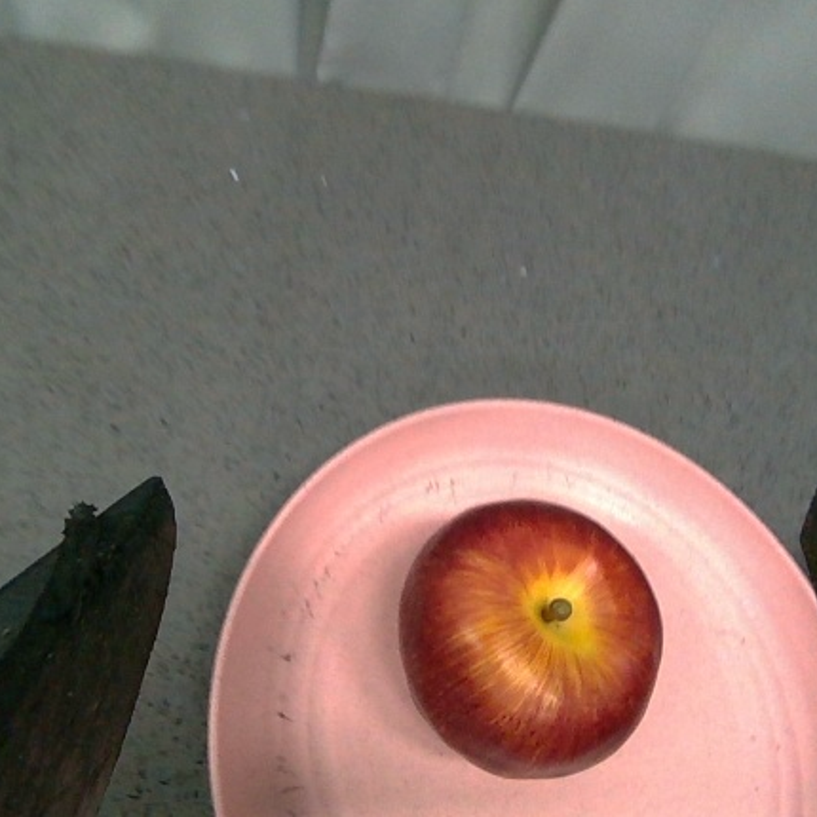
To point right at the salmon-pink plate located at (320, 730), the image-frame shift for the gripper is down.
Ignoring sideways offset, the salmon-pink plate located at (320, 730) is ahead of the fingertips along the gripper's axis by 7 cm.
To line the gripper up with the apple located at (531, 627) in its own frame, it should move 2 cm to the right and 10 cm down.
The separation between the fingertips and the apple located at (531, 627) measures 12 cm.
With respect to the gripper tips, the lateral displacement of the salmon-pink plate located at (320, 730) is 4 cm to the left.
